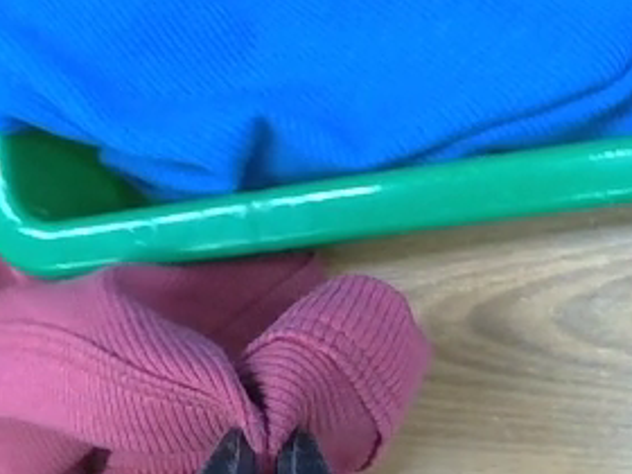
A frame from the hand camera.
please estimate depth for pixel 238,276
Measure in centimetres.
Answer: Roughly 20.1cm from the viewpoint.
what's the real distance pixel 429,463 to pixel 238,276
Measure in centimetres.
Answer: Roughly 7.5cm.
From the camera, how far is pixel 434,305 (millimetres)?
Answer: Roughly 227mm from the viewpoint.
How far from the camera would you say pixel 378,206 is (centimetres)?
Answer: Estimated at 16.6cm.
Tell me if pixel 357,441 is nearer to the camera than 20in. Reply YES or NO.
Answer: YES.
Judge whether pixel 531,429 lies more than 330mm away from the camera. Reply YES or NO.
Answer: NO.
